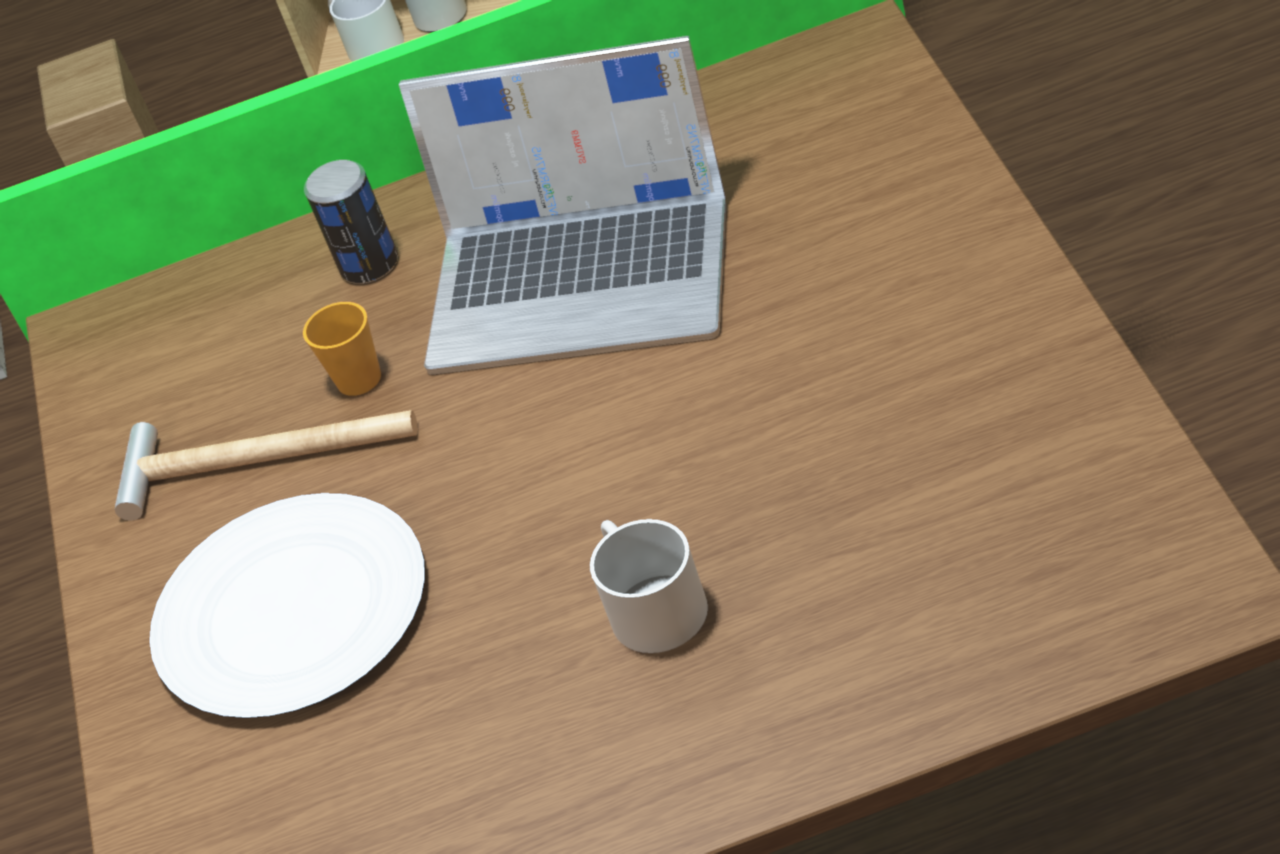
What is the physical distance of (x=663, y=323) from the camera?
91.20 inches

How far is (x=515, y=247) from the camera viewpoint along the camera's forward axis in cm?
245.1

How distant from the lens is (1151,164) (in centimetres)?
366.9

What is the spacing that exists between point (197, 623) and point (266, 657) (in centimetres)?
8.9

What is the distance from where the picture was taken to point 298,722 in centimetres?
208.2

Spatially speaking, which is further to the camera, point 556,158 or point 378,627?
point 556,158

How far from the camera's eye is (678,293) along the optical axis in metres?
2.342

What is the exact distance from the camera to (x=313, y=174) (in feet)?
7.993

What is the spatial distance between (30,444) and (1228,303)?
1.908m

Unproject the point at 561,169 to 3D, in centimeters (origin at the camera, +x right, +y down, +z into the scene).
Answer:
(-8.1, -26.6, 242.8)

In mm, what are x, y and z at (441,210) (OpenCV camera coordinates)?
(-209, -228, 2473)

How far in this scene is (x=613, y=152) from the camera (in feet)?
7.907

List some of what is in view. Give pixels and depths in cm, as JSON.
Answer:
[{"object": "can", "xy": [351, 221], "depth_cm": 242.4}, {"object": "plate", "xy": [287, 605], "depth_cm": 217.9}]

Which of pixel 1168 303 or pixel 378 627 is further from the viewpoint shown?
pixel 1168 303

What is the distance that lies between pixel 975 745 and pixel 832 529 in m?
0.276

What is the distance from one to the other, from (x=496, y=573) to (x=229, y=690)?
26.2 cm

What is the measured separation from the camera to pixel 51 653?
3487 millimetres

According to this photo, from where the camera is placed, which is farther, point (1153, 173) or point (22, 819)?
point (1153, 173)
